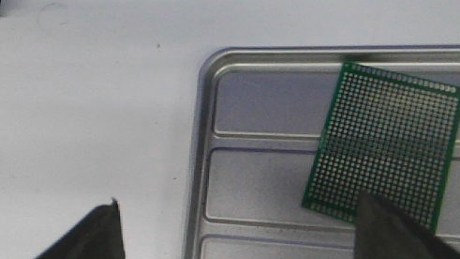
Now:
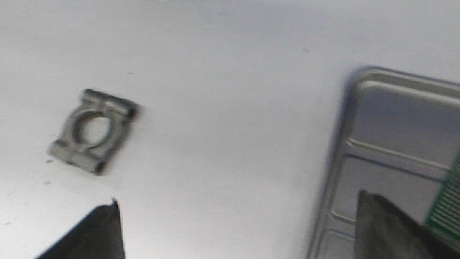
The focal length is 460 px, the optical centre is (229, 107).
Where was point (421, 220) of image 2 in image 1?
[300, 199]
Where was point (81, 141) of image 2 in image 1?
out of view
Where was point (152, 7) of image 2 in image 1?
out of view
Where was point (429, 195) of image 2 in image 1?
[304, 170]
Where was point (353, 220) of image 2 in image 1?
[231, 219]
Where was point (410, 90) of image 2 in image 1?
[268, 64]
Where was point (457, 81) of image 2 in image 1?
[313, 43]
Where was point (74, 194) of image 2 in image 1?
out of view
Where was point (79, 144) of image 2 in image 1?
out of view
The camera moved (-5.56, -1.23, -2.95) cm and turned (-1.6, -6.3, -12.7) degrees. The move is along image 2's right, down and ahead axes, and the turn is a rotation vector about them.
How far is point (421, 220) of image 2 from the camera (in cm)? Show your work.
In image 1: (300, 199)
Lens distortion: small
Corrected for the turn = (300, 199) rotated by (1.6, 6.3, 12.7) degrees = (331, 207)
Shift in x = 331 - 421 = -90 px
Pixels from centre = 331 - 229 = 102 px
Depth = (focal length · move right - pixels from centre · move ahead) / shift = (460 · (-5.56) - 102 · (-2.95)) / (-90) = (-2557.6 - (-300.9)) / (-90) = -2256.7 / (-90) = 25.1 cm
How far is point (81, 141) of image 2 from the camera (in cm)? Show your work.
In image 1: out of view, so can't triangulate
Depth by eye ≈ 31.2 cm
